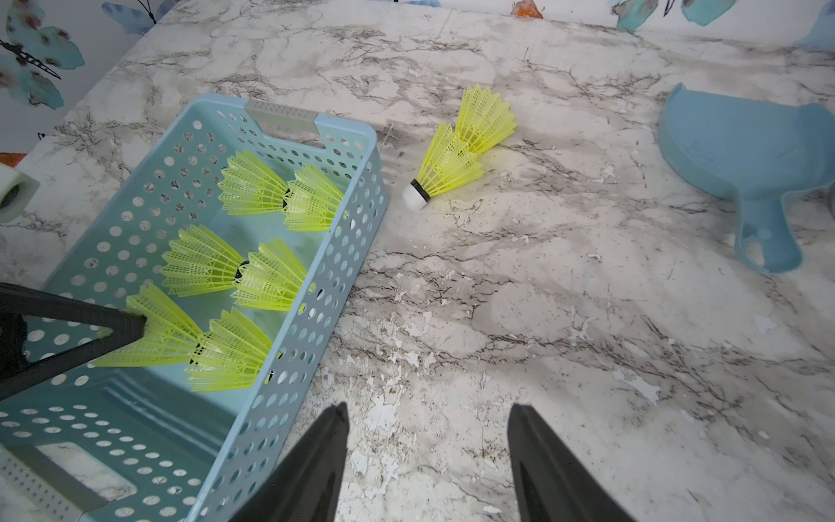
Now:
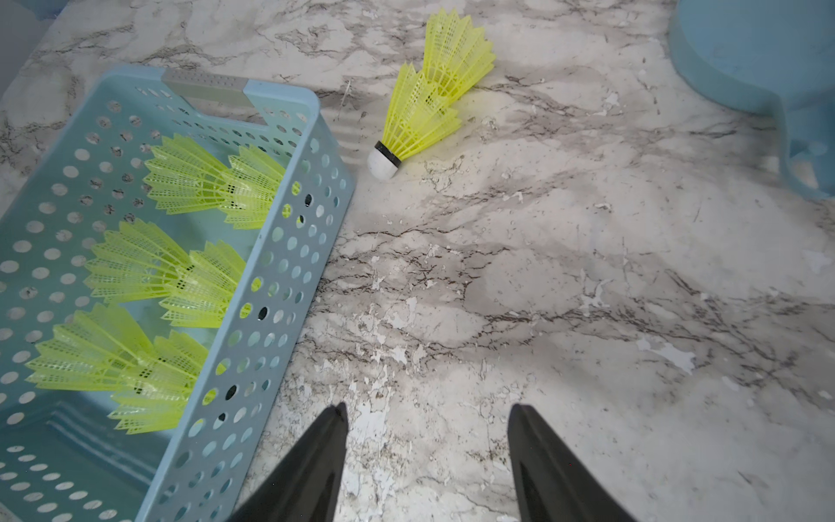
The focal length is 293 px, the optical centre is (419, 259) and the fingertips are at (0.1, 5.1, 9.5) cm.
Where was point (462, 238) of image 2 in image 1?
[475, 267]
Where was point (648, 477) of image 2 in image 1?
[614, 487]
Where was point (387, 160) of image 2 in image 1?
[419, 195]
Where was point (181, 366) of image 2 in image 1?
[235, 345]
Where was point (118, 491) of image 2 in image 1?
[171, 448]
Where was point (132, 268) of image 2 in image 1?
[198, 260]
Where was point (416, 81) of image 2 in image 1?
[452, 138]
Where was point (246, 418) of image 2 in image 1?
[287, 401]
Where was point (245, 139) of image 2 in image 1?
[299, 158]
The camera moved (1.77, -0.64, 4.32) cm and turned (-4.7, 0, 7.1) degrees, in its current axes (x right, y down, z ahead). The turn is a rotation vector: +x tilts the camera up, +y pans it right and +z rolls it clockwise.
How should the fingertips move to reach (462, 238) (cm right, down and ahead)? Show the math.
In image 1: (475, 267)
Lens distortion: small
With the camera's turn undone = (475, 267) rotated by (4.7, 0, -7.1) degrees = (474, 236)
Shift in x = 474 - 462 = 12 px
Pixels from centre = 474 - 419 = 55 px
Depth = (focal length * move right - pixels from centre * move ahead) / shift = (293 * 1.77 - 55 * 4.32) / 12 = (518.61 - 237.6) / 12 = 281.01 / 12 = 23.4 cm
Right of the camera = (x - centre x) * depth / focal length = (462 - 419) * 23.4 / 293 = 3.4 cm
Down from the camera = (y - centre y) * depth / focal length = (238 - 259) * 23.4 / 293 = -1.7 cm
From the fingertips = (right, down, depth) - fingertips = (3.4, -1.7, 23.4) - (0.1, 5.1, 9.5) = (3.3, -6.8, 13.9) cm
If I closed now, would that point be between the fingertips? no
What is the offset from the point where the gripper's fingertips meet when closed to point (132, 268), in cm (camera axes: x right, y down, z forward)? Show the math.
In image 1: (198, 260)
Lens distortion: small
With the camera's turn undone = (198, 260) rotated by (4.7, 0, -7.1) degrees = (198, 263)
Shift in x = 198 - 132 = 66 px
Pixels from centre = 198 - 419 = -221 px
Depth = (focal length * move right - pixels from centre * move ahead) / shift = (293 * 1.77 - (-221) * 4.32) / 66 = (518.61 - (-954.72)) / 66 = 1473.33 / 66 = 22.3 cm
Right of the camera = (x - centre x) * depth / focal length = (132 - 419) * 22.3 / 293 = -21.8 cm
Down from the camera = (y - centre y) * depth / focal length = (268 - 259) * 22.3 / 293 = 0.7 cm
From the fingertips = (right, down, depth) - fingertips = (-21.8, 0.7, 22.3) - (0.1, 5.1, 9.5) = (-21.9, -4.4, 12.8) cm
If I closed now, would that point be between the fingertips? no
